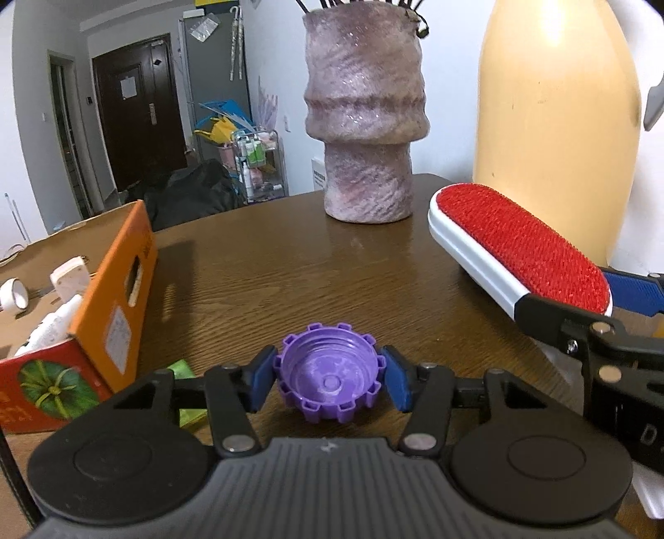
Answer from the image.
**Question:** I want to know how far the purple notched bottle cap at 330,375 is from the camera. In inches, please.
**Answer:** 5.7 in

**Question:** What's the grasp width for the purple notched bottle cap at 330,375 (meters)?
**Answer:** 0.048 m

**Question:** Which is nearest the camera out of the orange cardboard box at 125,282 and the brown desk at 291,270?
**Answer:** The orange cardboard box

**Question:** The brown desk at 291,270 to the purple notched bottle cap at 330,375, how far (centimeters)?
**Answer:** 14.8 cm

